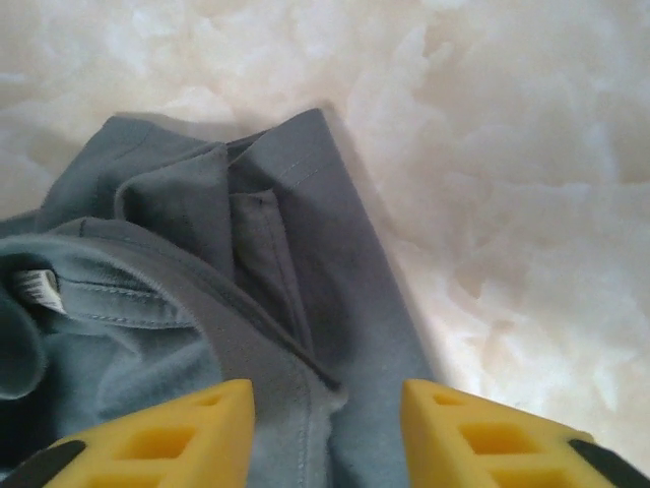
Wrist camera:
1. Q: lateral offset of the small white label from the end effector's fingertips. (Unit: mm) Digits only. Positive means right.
-91
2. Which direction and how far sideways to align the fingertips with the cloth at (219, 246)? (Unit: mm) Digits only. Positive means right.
-37
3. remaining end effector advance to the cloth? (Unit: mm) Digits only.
58
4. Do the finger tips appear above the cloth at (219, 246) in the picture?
no
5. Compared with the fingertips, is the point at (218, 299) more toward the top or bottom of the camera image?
top
